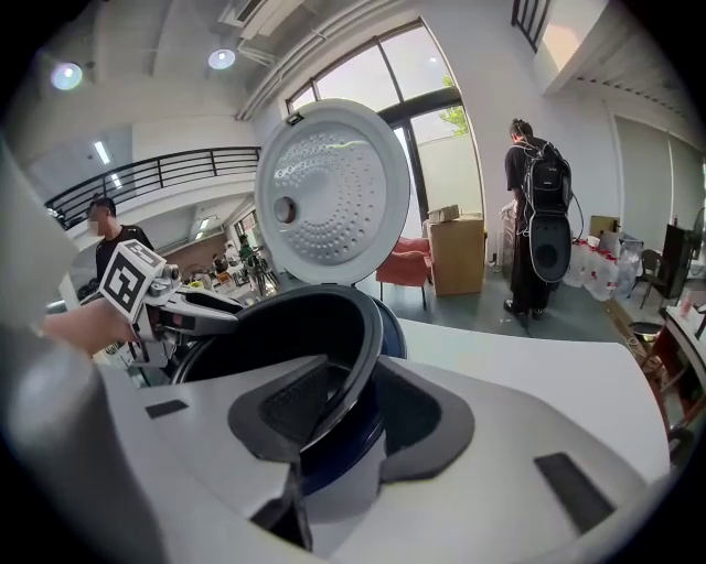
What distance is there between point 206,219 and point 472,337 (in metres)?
6.390

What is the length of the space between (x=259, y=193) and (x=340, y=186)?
0.161m

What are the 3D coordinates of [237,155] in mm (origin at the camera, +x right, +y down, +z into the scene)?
(-2998, -3114, 3246)

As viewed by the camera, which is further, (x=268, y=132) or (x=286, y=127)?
(x=268, y=132)

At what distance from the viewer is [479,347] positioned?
0.996 ft

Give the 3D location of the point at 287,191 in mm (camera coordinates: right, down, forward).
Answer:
(-107, -137, 243)

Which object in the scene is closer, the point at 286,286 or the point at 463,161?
the point at 463,161

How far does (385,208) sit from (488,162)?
2.701 metres

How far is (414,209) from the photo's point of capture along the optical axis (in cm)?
275.3

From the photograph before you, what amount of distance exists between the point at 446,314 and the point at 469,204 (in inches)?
75.22

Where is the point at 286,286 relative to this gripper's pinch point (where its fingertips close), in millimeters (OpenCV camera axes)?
(-1432, 186, 3317)

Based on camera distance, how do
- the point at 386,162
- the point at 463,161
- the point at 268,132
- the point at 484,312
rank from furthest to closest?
the point at 268,132, the point at 463,161, the point at 484,312, the point at 386,162

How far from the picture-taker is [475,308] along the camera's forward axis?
1.391 m

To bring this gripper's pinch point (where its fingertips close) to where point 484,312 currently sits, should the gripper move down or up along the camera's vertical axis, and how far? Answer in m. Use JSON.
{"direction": "down", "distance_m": 0.290}

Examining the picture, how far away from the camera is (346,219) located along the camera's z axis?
0.710 feet

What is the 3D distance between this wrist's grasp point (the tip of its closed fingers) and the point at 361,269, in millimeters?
127

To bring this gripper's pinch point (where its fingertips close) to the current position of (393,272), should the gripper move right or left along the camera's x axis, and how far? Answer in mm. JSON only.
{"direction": "right", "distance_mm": 407}

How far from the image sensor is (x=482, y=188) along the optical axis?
6.197ft

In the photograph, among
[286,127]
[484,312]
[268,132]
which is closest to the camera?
[286,127]

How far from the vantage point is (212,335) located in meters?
0.173

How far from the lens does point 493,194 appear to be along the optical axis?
1.752 metres

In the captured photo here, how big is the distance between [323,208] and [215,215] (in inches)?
243.42

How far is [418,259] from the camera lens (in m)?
1.464

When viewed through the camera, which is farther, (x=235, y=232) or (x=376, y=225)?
(x=235, y=232)

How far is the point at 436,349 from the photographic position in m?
0.345

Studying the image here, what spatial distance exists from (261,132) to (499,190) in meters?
5.490

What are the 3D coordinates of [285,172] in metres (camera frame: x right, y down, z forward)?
(-0.109, -0.166, 0.231)
